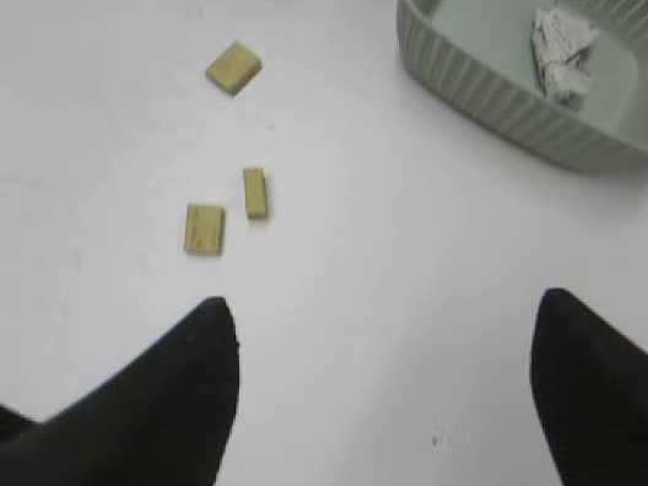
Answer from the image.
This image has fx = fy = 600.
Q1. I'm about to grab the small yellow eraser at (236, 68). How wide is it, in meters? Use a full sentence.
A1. The breadth of the small yellow eraser at (236, 68) is about 0.032 m.

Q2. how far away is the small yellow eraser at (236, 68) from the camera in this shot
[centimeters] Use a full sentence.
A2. The camera sees the small yellow eraser at (236, 68) at a depth of 39.8 cm.

